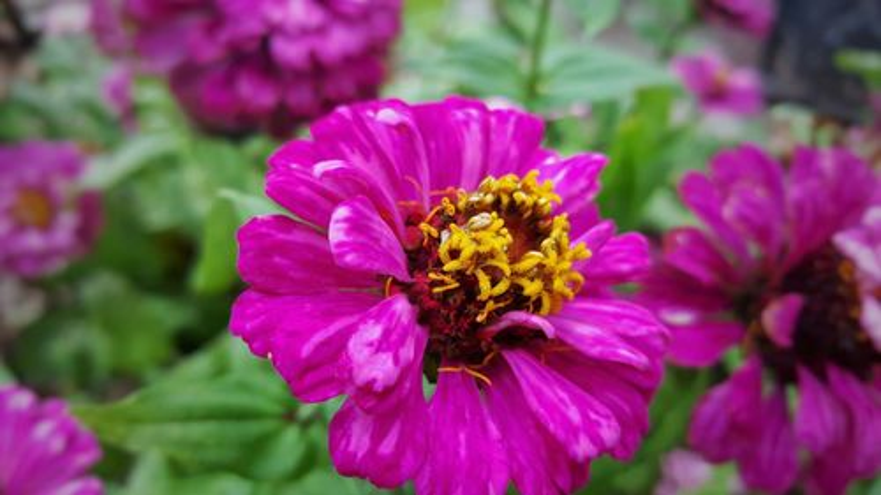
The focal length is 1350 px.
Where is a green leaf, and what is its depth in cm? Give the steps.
Position in the image: (215, 418)
Edge pixels: (78, 407), (325, 430)
Size in pixels = sqrt((325 - 78)^2 + (430 - 407)^2) = 248 px
Physical size: about 4.2 cm
Distance from the camera = focal length * physical size / size in pixels = 1350 * 4.2 / 248 = 22.9 cm
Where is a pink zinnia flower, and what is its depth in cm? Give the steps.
Position in the image: (450, 300)
Edge pixels: (277, 152), (629, 455)
Size in pixels = sqrt((629 - 277)^2 + (455 - 152)^2) = 464 px
Physical size: about 6.8 cm
Distance from the camera = focal length * physical size / size in pixels = 1350 * 6.8 / 464 = 19.8 cm
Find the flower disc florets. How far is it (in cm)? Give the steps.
Position in the image: (490, 263)
Edge pixels: (429, 351), (554, 194)
Size in pixels = sqrt((554 - 429)^2 + (351 - 194)^2) = 201 px
Physical size: about 3.0 cm
Distance from the camera = focal length * physical size / size in pixels = 1350 * 3.0 / 201 = 20.1 cm
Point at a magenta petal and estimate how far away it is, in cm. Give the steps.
Position in the image: (302, 337)
Edge pixels: (233, 312), (344, 351)
Size in pixels = sqrt((344 - 233)^2 + (351 - 312)^2) = 118 px
Physical size: about 1.6 cm
Distance from the camera = focal length * physical size / size in pixels = 1350 * 1.6 / 118 = 18.3 cm
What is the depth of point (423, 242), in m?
0.204
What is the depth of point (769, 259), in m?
0.250
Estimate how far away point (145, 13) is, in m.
0.294
